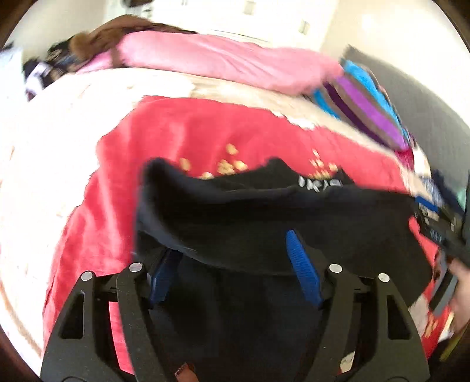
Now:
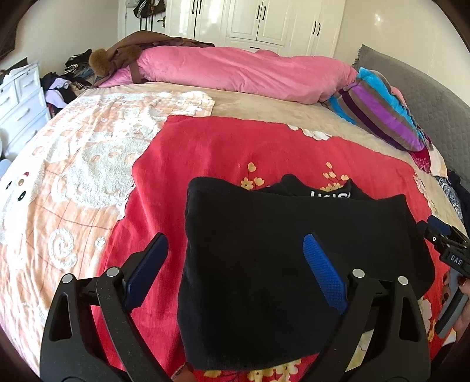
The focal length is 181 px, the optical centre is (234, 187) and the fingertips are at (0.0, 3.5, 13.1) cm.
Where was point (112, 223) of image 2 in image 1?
[69, 210]
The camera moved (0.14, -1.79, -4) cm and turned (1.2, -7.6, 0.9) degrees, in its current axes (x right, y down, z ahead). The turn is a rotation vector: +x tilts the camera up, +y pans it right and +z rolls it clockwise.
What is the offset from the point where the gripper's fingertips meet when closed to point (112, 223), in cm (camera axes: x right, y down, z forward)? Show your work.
In image 1: (69, 210)
Lens distortion: too large to triangulate
Depth by eye ≈ 20.3 cm
Right of the camera ≈ -16.7 cm
Down from the camera ≈ 5.0 cm
From the fingertips = (right, down, depth) - fingertips = (-16.7, 5.0, 20.3) - (0.0, 3.5, 13.1) = (-16.7, 1.5, 7.2) cm
Between the fingers? no
